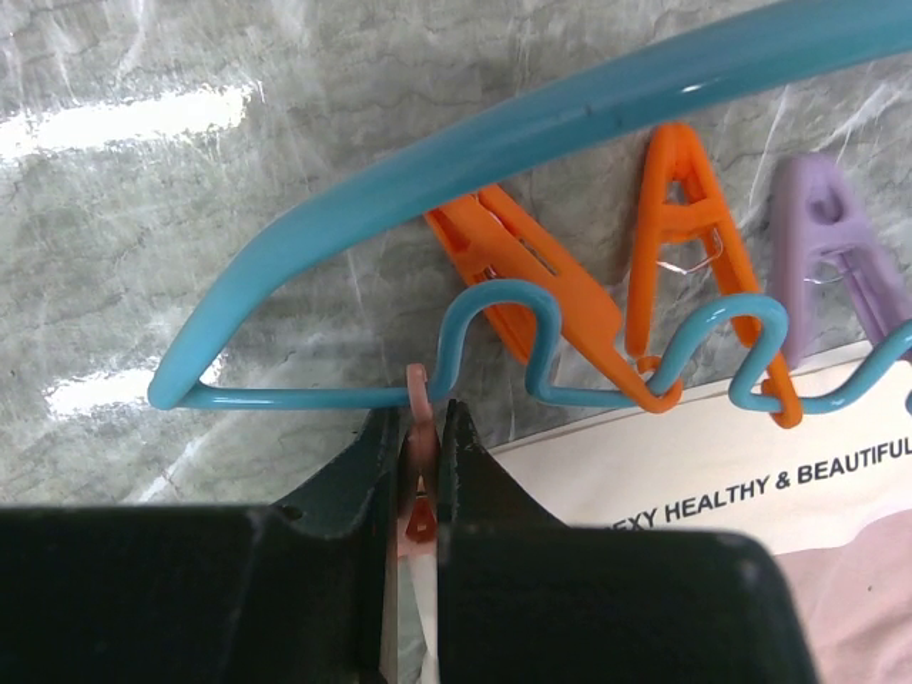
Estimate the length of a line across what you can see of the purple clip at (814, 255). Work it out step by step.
Actual size ≈ 3.0 cm
Edge pixels: (771, 268), (876, 238)
Size in pixels = √((876 − 771)² + (268 − 238)²) = 109 px
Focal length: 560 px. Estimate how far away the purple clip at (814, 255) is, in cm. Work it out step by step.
Distance = focal length × actual size / size in pixels = 560 × 3.0 / 109 = 15.4 cm
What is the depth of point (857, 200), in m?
0.166
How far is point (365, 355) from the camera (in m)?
0.147
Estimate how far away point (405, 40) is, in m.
0.125
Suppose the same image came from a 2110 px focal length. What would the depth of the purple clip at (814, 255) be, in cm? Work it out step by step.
Distance = focal length × actual size / size in pixels = 2110 × 3.0 / 109 = 58.1 cm
